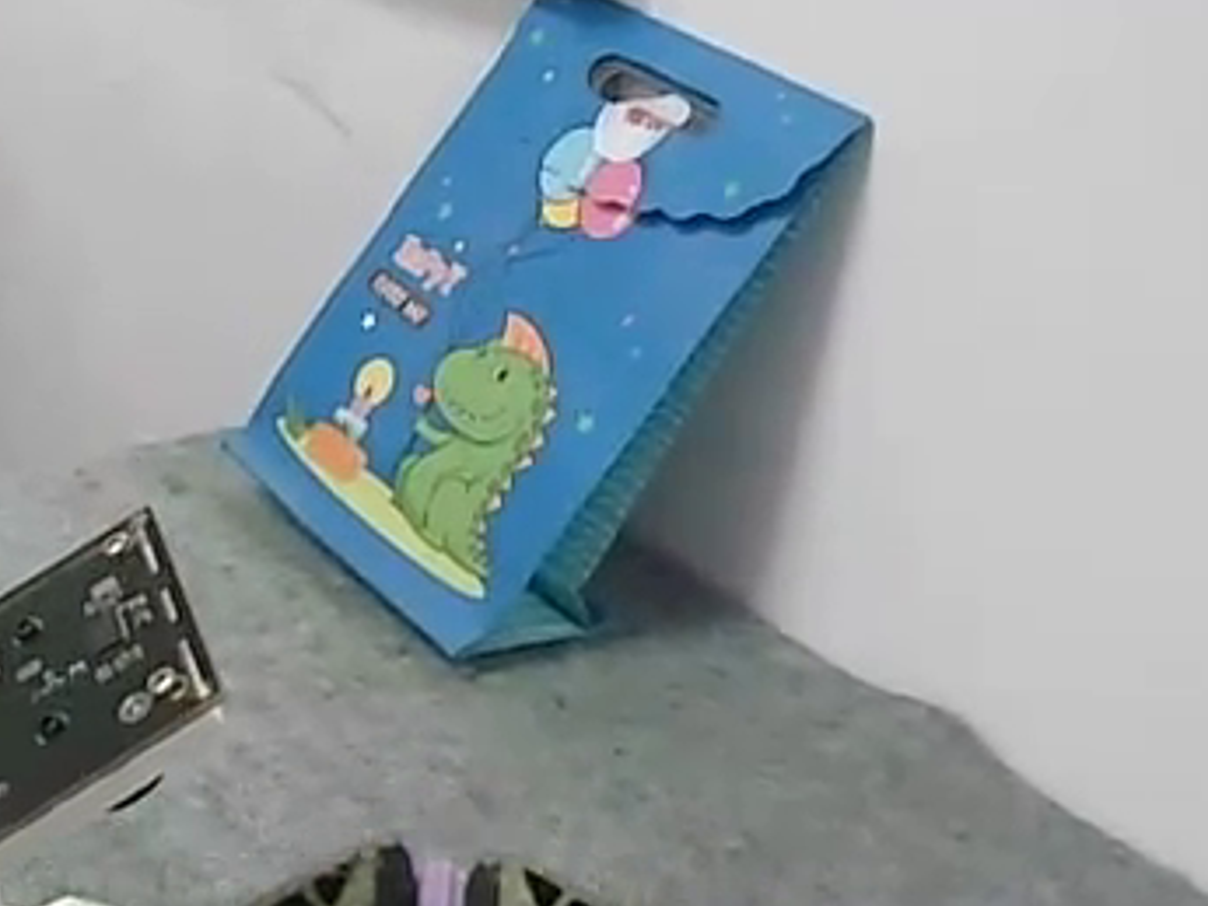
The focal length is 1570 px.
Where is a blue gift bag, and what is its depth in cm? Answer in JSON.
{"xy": [547, 334], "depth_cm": 68.6}
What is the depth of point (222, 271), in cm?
106.0
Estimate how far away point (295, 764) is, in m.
0.566
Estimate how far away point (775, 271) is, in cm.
66.0
